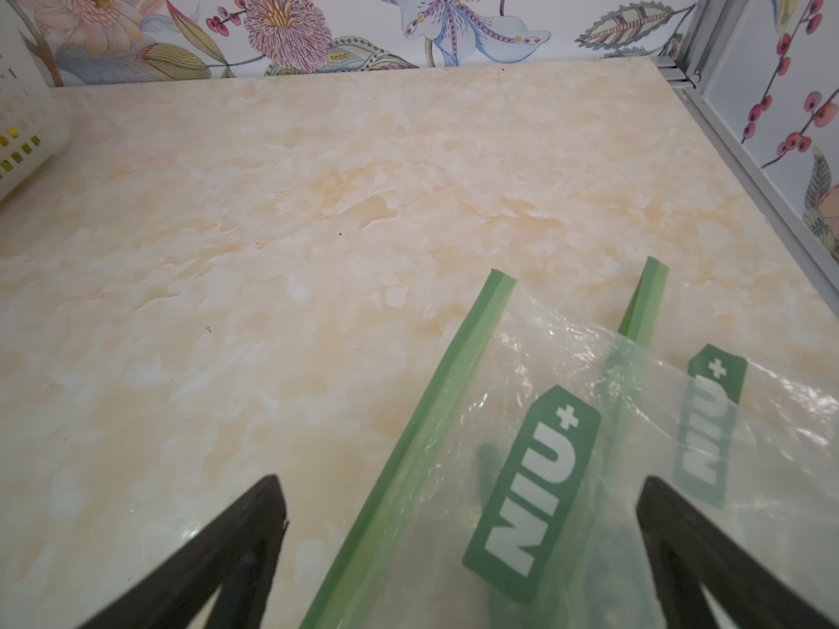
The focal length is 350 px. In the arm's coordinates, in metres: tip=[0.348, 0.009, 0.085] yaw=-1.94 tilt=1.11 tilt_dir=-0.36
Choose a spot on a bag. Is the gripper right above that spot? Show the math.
Bag: pixel (451, 516)
Where the gripper would land: (471, 532)
Error right in the picture ≈ -0.009 m
Error up in the picture ≈ 0.006 m
Picture right, in the arm's axes = (cos(yaw), sin(yaw)) = (cos(-1.94), sin(-1.94)) = (-0.361, -0.933)
Picture up, in the arm's axes = (-sin(yaw), cos(yaw)) = (0.933, -0.361)
Move = error right · picture right + error up · picture up = -0.009 · (-0.361, -0.933) + 0.006 · (0.933, -0.361) = (0.009, 0.006) m
Goal = tip + move = (0.348, 0.009) + (0.009, 0.006) = (0.357, 0.015) m
Length of the move = √(0.009² + 0.006²) = 0.011 m
Lined up (within 0.02 m)? 0.011 < 0.02, so yes
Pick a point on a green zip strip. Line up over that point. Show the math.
Green zip strip: pixel (377, 525)
Where the gripper would land: (471, 532)
Error right in the picture ≈ -0.041 m
Error up in the picture ≈ 0.003 m
Picture right, in the arm's axes = (cos(yaw), sin(yaw)) = (cos(-1.94), sin(-1.94)) = (-0.361, -0.933)
Picture up, in the arm's axes = (-sin(yaw), cos(yaw)) = (0.933, -0.361)
Move = error right · picture right + error up · picture up = -0.041 · (-0.361, -0.933) + 0.003 · (0.933, -0.361) = (0.018, 0.037) m
Goal = tip + move = (0.348, 0.009) + (0.018, 0.037) = (0.366, 0.046) m
Length of the move = √(0.018² + 0.037²) = 0.041 m
Already lined up (within 0.02 m)? 0.041 ≥ 0.02, so no
